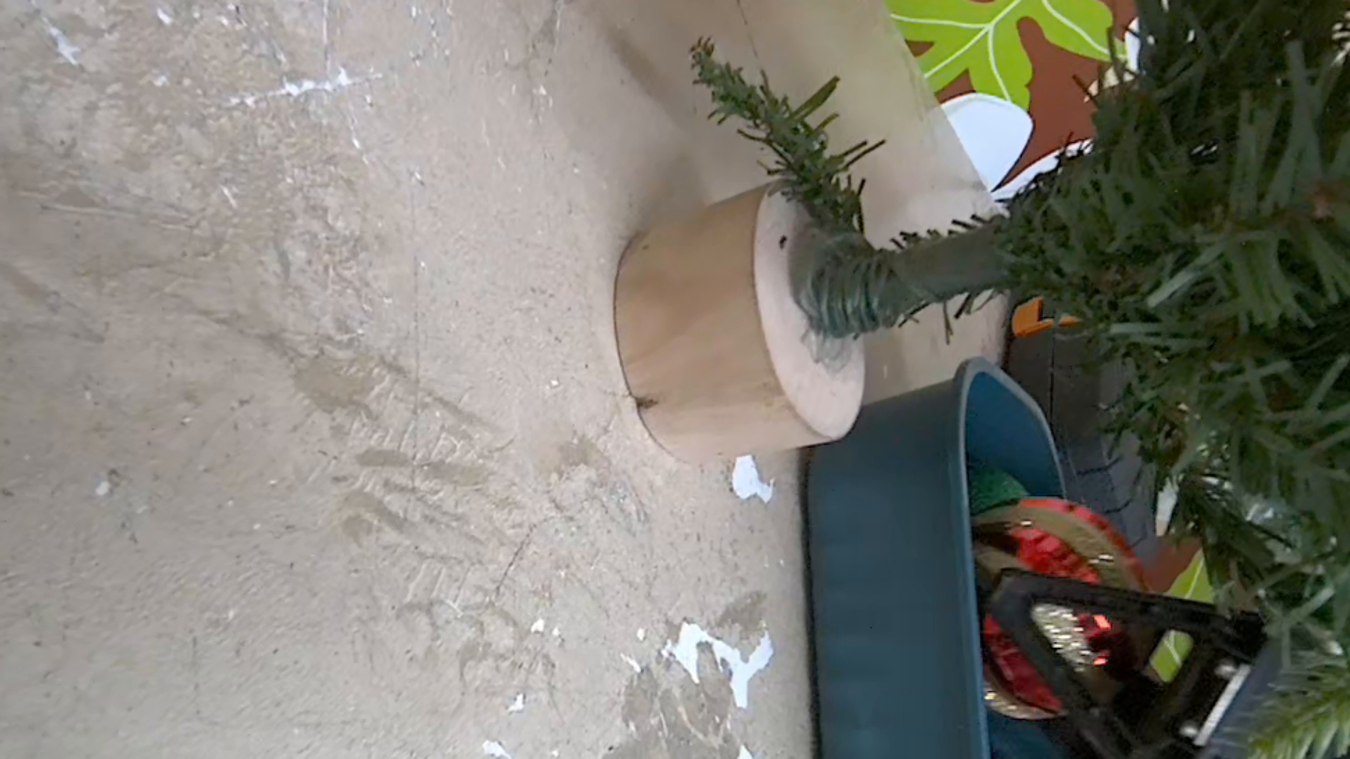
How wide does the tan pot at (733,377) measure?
Approximately 5.4 cm

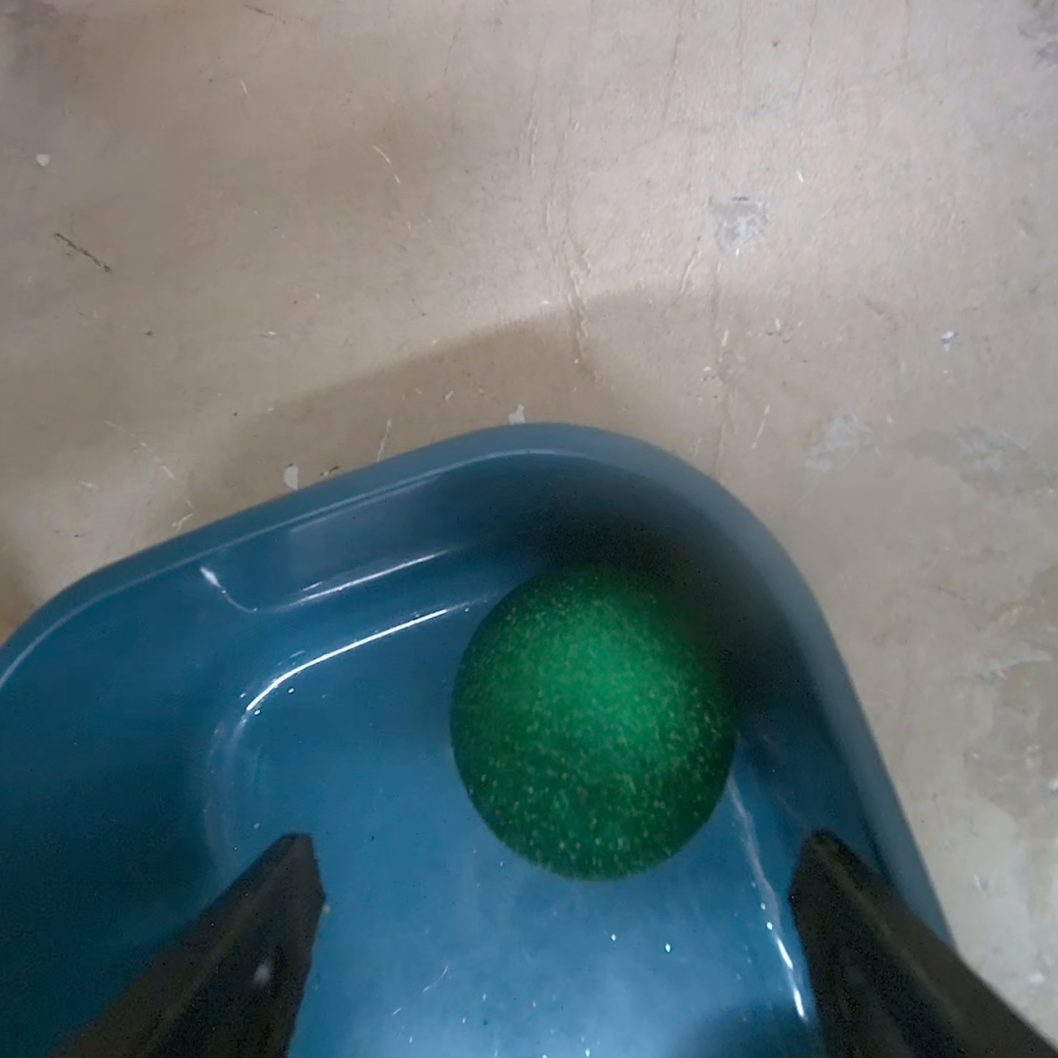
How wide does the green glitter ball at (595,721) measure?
Approximately 5.2 cm

